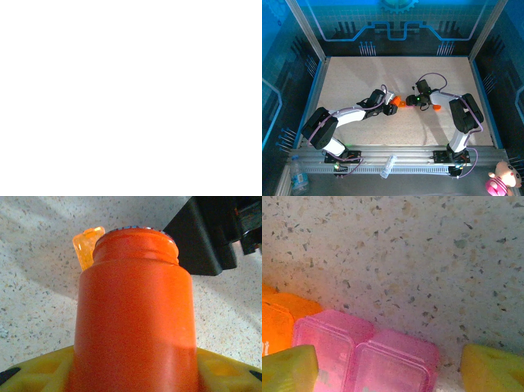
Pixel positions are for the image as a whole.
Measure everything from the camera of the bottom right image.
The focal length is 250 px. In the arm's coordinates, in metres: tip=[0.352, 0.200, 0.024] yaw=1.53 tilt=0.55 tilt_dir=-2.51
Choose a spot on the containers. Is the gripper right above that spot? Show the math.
Containers: at (333, 347)
Spot straight below the gripper: (388, 356)
Gap right in the picture ≈ -0.019 m
Gap up in the picture ≈ 0.003 m
Picture right, in the arm's axes = (cos(yaw), sin(yaw)) = (cos(1.53), sin(1.53)) = (0.041, 0.999)
Picture up, in the arm's axes = (-sin(yaw), cos(yaw)) = (-0.999, 0.041)
Move = gap right × picture right + gap up × picture up = -0.019 × (0.041, 0.999) + 0.003 × (-0.999, 0.041) = (-0.004, -0.019) m
Target = tip + move = (0.352, 0.200) + (-0.004, -0.019) = (0.348, 0.181) m
Length of the move = √((-0.004)² + (-0.019)²) = 0.019 m
Lined up (within 0.02 m)? 0.019 < 0.02, so yes
